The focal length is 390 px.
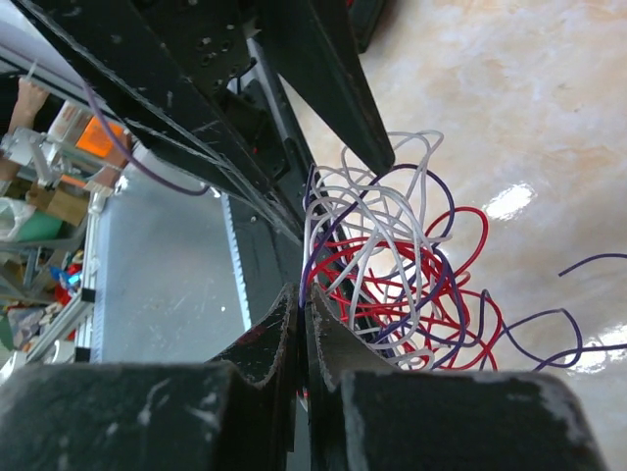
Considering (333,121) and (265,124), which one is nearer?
(333,121)

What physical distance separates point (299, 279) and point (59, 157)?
68.5 cm

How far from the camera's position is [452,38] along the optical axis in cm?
33.9

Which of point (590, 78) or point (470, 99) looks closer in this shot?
point (590, 78)

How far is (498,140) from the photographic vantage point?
0.280 m

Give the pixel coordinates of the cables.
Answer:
(402, 265)

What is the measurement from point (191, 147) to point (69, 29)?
0.054 m

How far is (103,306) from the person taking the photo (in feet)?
2.251

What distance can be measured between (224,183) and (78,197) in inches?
90.22

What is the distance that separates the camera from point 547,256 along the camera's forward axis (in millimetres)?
236

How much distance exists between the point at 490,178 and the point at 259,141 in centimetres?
29.6

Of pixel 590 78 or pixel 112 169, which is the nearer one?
pixel 590 78

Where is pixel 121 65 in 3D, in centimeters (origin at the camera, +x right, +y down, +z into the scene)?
(-5.0, -4.5, 9.9)

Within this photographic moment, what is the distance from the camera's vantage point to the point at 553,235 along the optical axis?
23.7 centimetres

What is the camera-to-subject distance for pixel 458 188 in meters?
0.291

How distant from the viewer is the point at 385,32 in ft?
1.315

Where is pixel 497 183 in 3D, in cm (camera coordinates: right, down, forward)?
(13.1, -4.0, 27.1)

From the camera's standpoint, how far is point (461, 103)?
12.25 inches
